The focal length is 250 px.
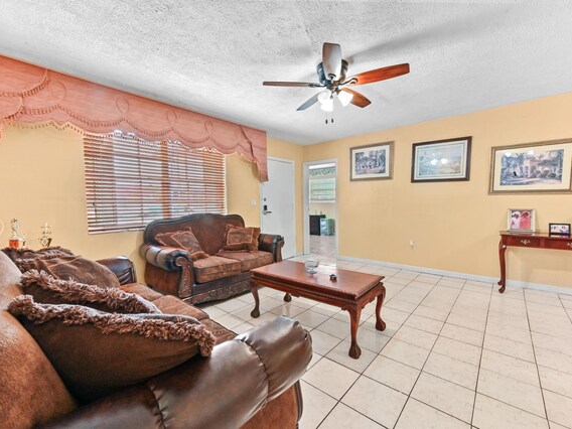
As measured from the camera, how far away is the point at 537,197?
3.01 meters

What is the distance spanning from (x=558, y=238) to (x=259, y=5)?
3.57 metres

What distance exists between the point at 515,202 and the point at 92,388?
4.24 meters

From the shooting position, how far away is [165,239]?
2.90m

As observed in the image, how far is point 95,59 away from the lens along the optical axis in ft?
6.82

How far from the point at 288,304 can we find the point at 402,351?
1229mm

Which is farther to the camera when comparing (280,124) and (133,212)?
(280,124)

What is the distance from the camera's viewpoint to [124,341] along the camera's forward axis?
65 centimetres

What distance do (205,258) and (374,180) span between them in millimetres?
3037

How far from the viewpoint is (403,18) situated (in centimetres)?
165

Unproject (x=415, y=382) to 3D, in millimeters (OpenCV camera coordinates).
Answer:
(827, 1071, 1595)

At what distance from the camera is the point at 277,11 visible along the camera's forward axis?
1.58 meters

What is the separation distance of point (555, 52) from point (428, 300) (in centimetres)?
250

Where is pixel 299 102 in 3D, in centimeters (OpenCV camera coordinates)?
(16, -132, 295)

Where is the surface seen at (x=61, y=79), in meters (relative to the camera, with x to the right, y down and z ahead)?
(-2.02, -1.22, 2.29)

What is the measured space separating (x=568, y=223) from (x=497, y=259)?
2.60ft

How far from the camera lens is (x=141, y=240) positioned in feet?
9.77

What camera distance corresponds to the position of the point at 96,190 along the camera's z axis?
8.67 feet

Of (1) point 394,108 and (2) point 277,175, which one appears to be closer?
(1) point 394,108

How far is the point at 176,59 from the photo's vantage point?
208 cm

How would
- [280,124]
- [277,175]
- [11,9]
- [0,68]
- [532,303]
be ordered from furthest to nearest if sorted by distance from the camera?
[277,175]
[280,124]
[532,303]
[0,68]
[11,9]

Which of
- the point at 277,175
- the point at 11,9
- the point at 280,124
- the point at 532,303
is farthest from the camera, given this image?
the point at 277,175

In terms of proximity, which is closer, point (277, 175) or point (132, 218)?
point (132, 218)
